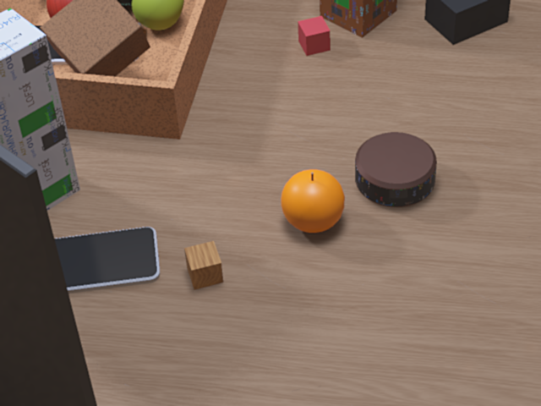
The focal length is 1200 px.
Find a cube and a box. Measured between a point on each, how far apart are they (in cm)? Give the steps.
Cube: at (314, 35), depth ≈ 140.7 cm
Box: at (95, 36), depth ≈ 131.4 cm
Offset in the image plane ≈ 24.2 cm
Depth offset = 140.7 - 131.4 = 9.3 cm
Distance = √(offset in the image plane² + depth offset²) = √(24.2² + 9.3²) = 25.9 cm
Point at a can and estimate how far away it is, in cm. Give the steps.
Position in the image: (396, 169)
Edge pixels: (355, 169), (435, 169)
Apparent span = 435 - 355 = 80 px
Real span ≈ 8.3 cm
Distance = focal length × real span / apparent span = 1200 × 8.3 / 80 = 124.5 cm
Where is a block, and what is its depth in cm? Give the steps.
Position in the image: (204, 265)
Edge pixels: (199, 245), (209, 285)
Apparent span = √((209 - 199)² + (285 - 245)²) = 41 px
Real span ≈ 4.1 cm
Distance = focal length × real span / apparent span = 1200 × 4.1 / 41 = 120.0 cm
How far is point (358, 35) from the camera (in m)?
1.445
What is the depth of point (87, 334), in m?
1.152
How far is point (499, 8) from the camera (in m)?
1.429
